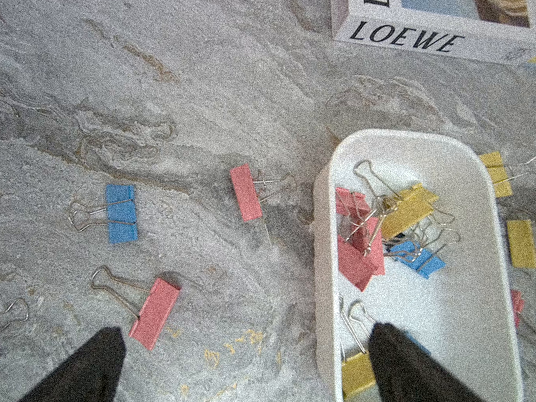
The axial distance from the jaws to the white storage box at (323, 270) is 4.3 inches.
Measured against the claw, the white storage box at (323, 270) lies right.
